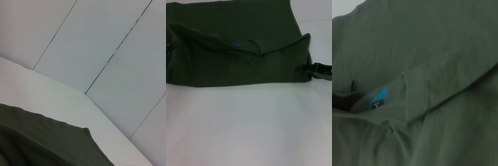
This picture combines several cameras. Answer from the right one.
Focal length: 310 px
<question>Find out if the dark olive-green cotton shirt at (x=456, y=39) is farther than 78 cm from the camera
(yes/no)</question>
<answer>no</answer>
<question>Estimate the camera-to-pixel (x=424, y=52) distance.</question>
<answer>39.0 cm</answer>
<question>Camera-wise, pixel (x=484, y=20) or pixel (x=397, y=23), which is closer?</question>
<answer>pixel (x=484, y=20)</answer>
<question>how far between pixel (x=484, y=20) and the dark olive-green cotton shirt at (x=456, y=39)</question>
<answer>3.9 cm</answer>
